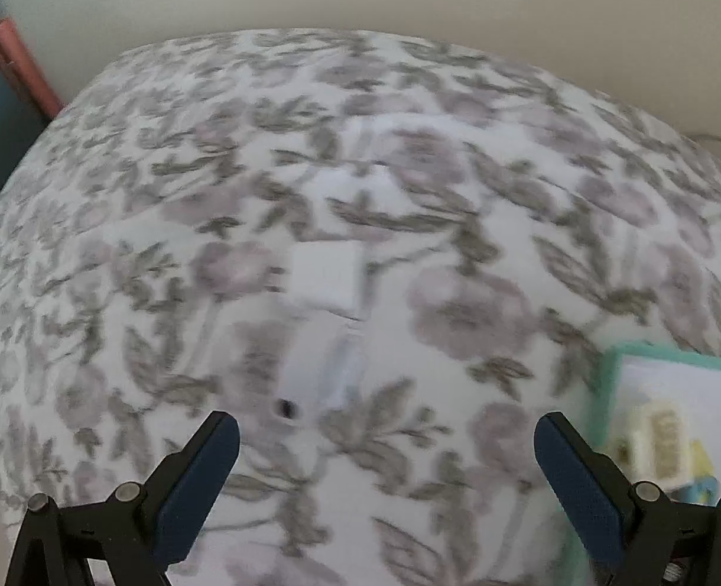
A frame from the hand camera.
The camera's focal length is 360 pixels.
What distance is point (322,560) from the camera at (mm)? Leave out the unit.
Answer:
157
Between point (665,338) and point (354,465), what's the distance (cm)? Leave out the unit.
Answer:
21.3
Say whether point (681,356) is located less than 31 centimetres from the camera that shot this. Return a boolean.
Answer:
true
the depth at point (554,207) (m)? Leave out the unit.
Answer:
0.218
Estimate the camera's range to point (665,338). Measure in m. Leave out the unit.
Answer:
0.175
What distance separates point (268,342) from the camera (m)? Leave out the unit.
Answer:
0.213
